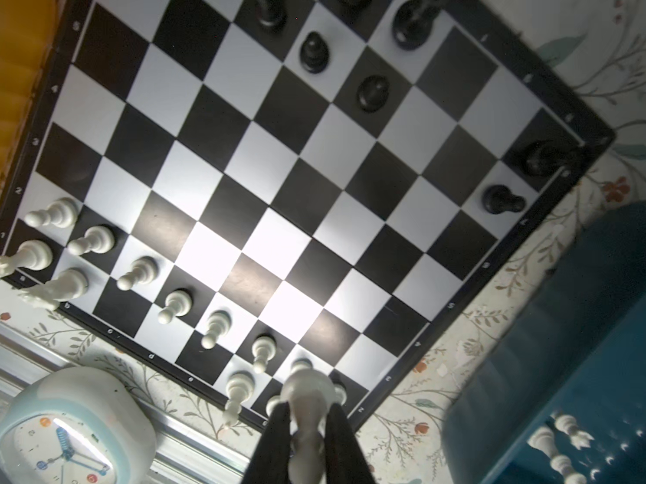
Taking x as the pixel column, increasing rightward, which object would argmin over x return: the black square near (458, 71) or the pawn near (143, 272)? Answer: the pawn
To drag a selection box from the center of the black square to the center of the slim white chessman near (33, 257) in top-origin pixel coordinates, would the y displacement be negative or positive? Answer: positive
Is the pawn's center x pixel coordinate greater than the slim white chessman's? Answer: yes
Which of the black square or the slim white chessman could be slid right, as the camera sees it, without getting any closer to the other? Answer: the black square
